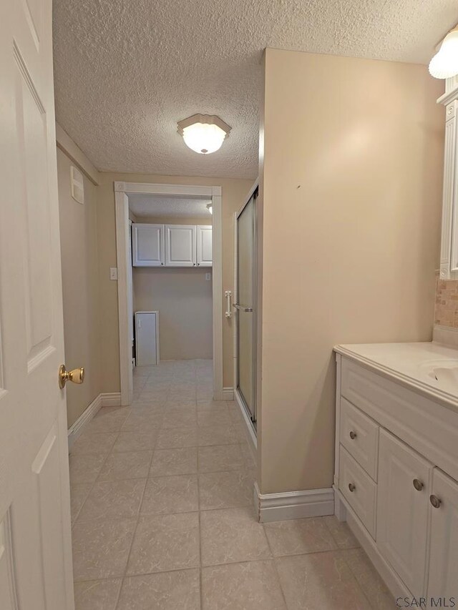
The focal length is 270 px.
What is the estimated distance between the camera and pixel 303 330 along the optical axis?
1.32 m

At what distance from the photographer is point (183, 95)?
1.51 metres

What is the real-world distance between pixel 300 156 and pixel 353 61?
0.50 meters

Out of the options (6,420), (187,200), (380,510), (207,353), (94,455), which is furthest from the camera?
(207,353)

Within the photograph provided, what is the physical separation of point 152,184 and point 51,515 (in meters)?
2.53

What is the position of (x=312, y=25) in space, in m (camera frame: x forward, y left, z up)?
(1.10, -0.34, 1.13)

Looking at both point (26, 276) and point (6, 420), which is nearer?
point (6, 420)

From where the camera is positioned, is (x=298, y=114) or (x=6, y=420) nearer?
(x=6, y=420)

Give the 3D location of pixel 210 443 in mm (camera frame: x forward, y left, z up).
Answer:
(2016, 140, -1028)

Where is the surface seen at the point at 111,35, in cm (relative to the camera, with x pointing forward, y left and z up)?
(115, 50, 114)

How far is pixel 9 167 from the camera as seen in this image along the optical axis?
1.58 feet

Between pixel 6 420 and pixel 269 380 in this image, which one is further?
pixel 269 380

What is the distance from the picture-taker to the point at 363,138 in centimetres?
129

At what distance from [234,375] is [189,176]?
6.59 ft

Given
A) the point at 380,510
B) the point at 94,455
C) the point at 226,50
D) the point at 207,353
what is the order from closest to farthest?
1. the point at 380,510
2. the point at 226,50
3. the point at 94,455
4. the point at 207,353

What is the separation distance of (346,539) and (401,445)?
0.68 m

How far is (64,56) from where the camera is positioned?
4.13 feet

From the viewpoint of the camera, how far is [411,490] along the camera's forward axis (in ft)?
2.88

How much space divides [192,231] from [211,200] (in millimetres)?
1167

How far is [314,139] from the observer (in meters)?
1.26

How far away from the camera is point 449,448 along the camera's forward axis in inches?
29.4

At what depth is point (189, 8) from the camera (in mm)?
1037

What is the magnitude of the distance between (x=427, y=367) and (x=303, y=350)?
0.49 m
